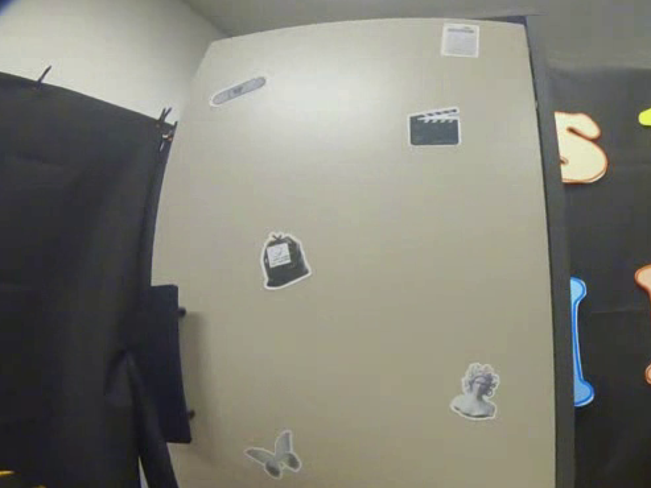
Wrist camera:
**Question:** How far is the spot at (568, 27) from me, looking through this camera in cm? Round it. Return JSON.
**Answer:** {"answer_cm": 90}

**Question:** How far is the spot at (509, 371) from me, looking through this camera in cm? Round it. Return JSON.
**Answer:** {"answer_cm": 28}

**Question:** How far is the spot at (431, 148) from me, looking through this camera in cm? Round it. Return JSON.
**Answer:** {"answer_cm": 34}

**Question:** How far is the spot at (511, 427) from me, looking through this camera in cm? Round it. Return JSON.
**Answer:** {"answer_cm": 27}

**Question:** How far is the spot at (343, 222) from me, looking through this camera in cm? Round it. Return JSON.
**Answer:** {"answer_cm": 33}

**Question:** How far is the spot at (487, 433) from me, looking through this camera in cm? Round it. Return JSON.
**Answer:** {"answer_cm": 27}

**Question:** Tell me the distance from the viewpoint to the spot at (608, 127). (in cm) Round it. Return JSON.
**Answer:** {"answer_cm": 78}

